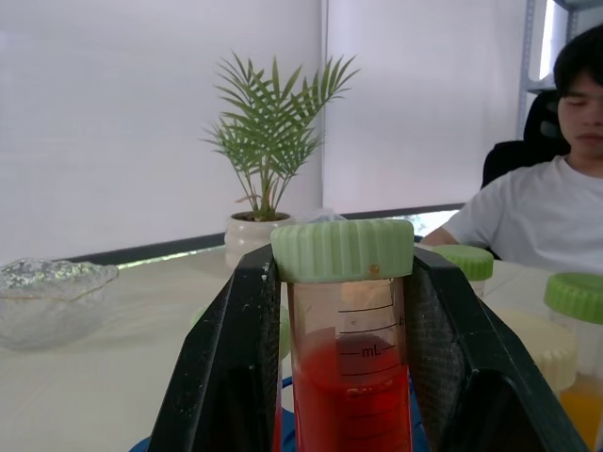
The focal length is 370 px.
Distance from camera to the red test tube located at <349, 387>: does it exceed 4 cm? Yes.
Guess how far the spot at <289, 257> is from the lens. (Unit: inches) Estimated at 3.4 in.
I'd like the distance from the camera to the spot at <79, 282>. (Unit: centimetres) Somewhere near 42.5 cm.
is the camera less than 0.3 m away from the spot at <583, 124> No.
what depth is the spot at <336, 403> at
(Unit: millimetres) Approximately 87 mm.
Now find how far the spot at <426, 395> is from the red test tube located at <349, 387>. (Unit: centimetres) I get 1.8 cm.
